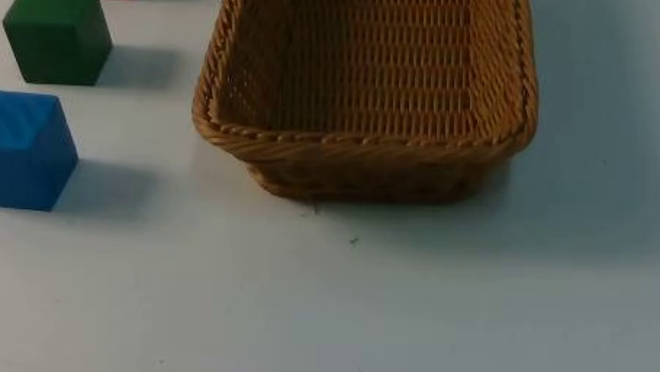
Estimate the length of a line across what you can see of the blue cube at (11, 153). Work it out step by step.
Real span ≈ 6.8 cm
Edges: (7, 207), (17, 93)
Span in the image = √((17 − 7)² + (207 − 93)²) = 114 px
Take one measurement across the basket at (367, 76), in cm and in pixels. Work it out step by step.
Real span ≈ 19.4 cm
Edges: (208, 52), (531, 52)
Span in the image = 531 − 208 = 323 px
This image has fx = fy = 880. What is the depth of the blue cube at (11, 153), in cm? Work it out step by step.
Distance from the camera = focal length × real span ÷ span in the image = 880 × 6.8 ÷ 114 = 52.5 cm
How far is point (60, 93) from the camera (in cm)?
61.1
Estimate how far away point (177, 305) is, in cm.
49.0
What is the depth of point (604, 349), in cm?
47.2
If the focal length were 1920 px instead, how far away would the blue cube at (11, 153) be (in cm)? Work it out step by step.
Distance from the camera = focal length × real span ÷ span in the image = 1920 × 6.8 ÷ 114 = 114.5 cm
